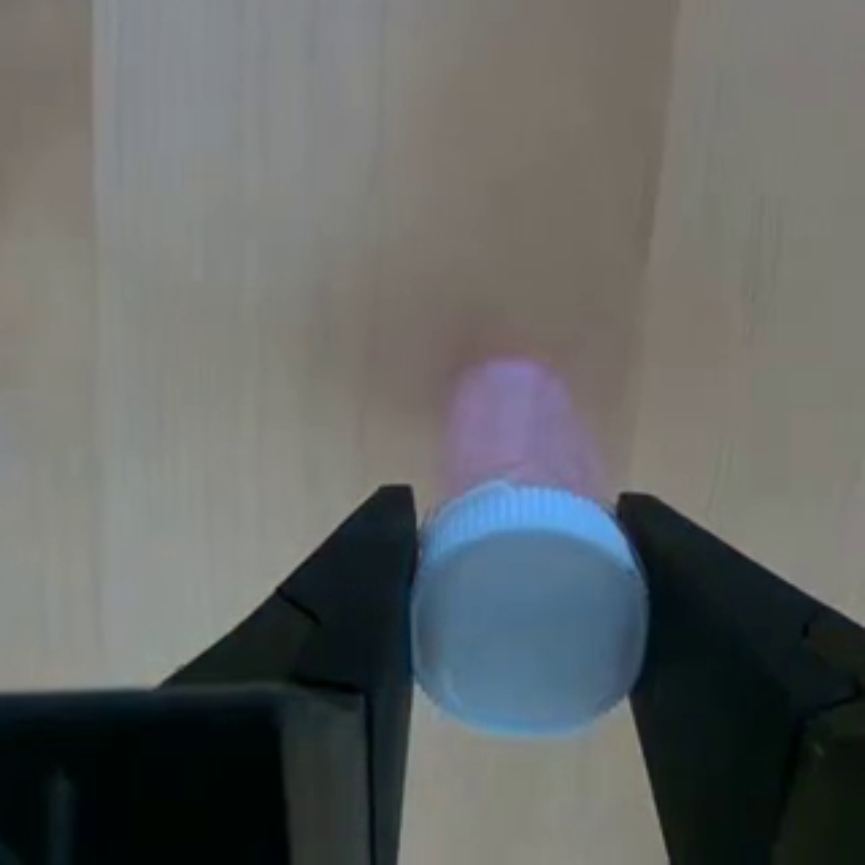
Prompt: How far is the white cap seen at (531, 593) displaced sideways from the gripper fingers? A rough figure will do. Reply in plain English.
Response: From here, 2 millimetres to the left.

